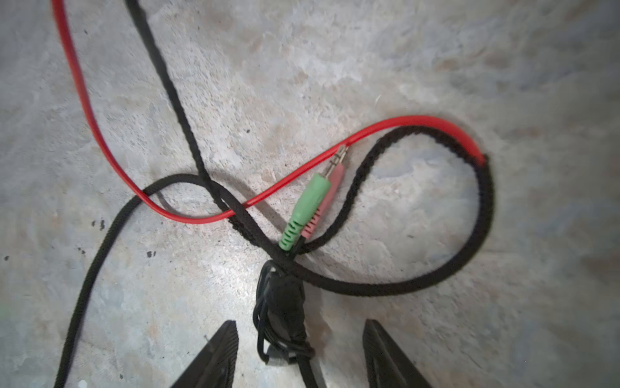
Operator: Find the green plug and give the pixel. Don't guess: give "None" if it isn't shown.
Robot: (307, 204)
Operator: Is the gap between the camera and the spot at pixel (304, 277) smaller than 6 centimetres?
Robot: No
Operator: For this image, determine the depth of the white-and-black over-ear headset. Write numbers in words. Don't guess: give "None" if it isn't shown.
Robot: None
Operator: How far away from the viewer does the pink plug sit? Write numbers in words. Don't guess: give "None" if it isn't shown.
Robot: Ten centimetres
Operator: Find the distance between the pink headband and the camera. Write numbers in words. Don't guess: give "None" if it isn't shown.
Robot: None
